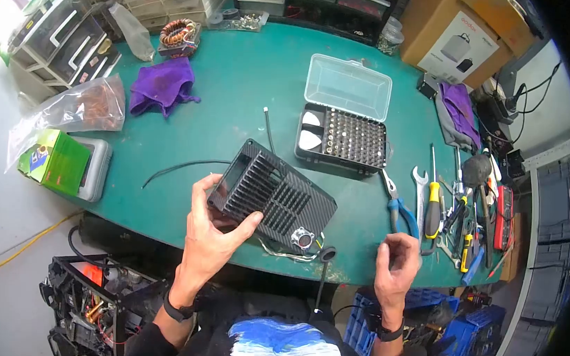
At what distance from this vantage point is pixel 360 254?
0.341 meters

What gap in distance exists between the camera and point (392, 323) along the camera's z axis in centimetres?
28.2

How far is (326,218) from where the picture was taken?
312 millimetres

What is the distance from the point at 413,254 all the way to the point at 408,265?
1.9 centimetres

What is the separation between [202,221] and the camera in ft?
0.816

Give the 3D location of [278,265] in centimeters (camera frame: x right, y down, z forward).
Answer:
(-0.9, 14.0, 32.5)

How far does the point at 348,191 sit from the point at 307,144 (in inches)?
4.28

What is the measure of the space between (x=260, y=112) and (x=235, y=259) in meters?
0.260

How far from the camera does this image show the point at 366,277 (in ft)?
1.098

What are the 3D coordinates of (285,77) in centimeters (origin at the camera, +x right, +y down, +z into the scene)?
(0.6, -20.3, 40.1)

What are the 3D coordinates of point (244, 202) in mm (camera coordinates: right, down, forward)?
(-49, 30, 255)

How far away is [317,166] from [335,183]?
43mm

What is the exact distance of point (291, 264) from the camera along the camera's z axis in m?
0.326

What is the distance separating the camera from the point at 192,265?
9.86 inches

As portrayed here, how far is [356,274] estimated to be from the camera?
333mm

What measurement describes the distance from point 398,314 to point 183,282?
1.194 feet

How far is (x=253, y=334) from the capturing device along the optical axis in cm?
25.0
